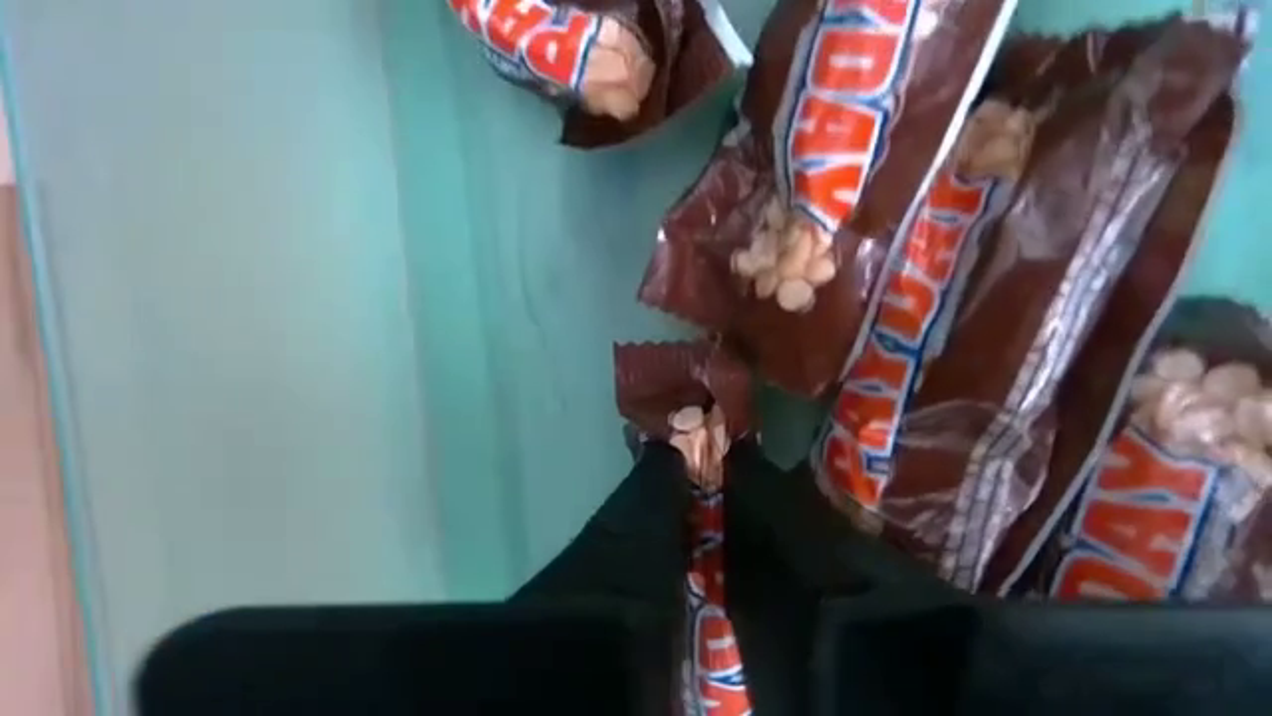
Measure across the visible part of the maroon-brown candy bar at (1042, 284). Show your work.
Real size: about 1.7 cm
Endpoints: (980, 255), (1100, 312)
Size in pixels = sqrt((1100 - 980)^2 + (312 - 255)^2) = 133 px
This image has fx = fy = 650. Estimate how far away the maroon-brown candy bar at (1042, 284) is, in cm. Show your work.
Distance = focal length * real size / size in pixels = 650 * 1.7 / 133 = 8.3 cm
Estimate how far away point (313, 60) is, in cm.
13.6
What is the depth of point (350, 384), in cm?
14.1
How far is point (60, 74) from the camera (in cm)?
15.2
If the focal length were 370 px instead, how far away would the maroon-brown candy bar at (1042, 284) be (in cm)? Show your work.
Distance = focal length * real size / size in pixels = 370 * 1.7 / 133 = 4.7 cm
